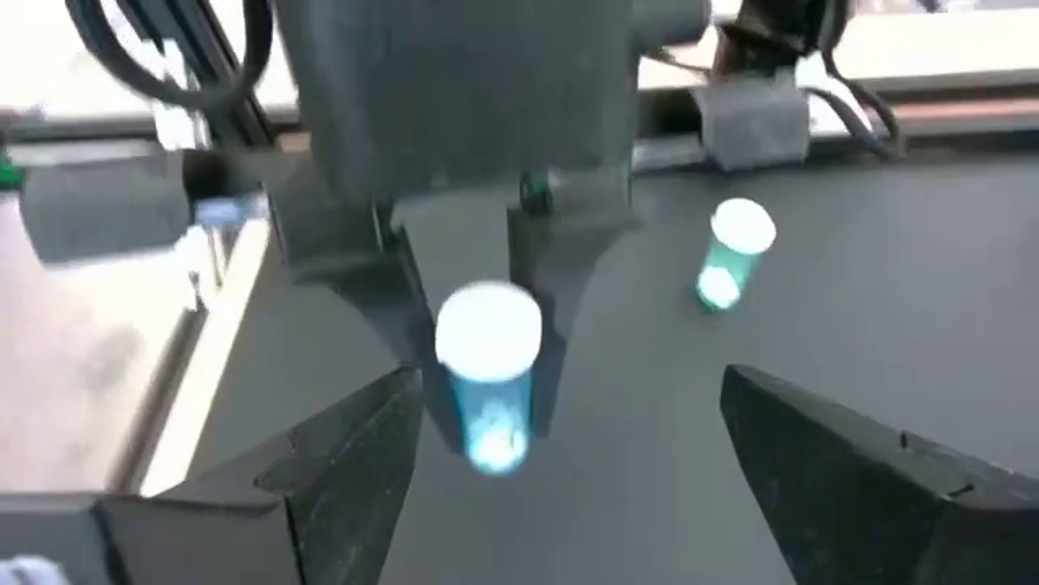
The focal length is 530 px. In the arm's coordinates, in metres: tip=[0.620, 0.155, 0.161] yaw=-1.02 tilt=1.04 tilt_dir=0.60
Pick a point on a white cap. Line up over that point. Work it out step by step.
White cap: at (489, 319)
Spot straight below the gripper: (573, 384)
Gap right in the image ~ -0.020 m
Gap up in the image ~ 0.021 m
Image right, in the arm's axes = (cos(yaw), sin(yaw)) = (cos(-1.02), sin(-1.02)) = (0.523, -0.852)
Image up, in the arm's axes = (-sin(yaw), cos(yaw)) = (0.852, 0.523)
Move = gap right * image right + gap up * image up = -0.020 * (0.523, -0.852) + 0.021 * (0.852, 0.523) = (0.007, 0.028) m
Target = tip + move = (0.620, 0.155) + (0.007, 0.028) = (0.627, 0.183) m
Length of the move = sqrt(0.007**2 + 0.028**2) = 0.029 m
Lined up already (within 0.02 m)? 0.029 >= 0.02, so no
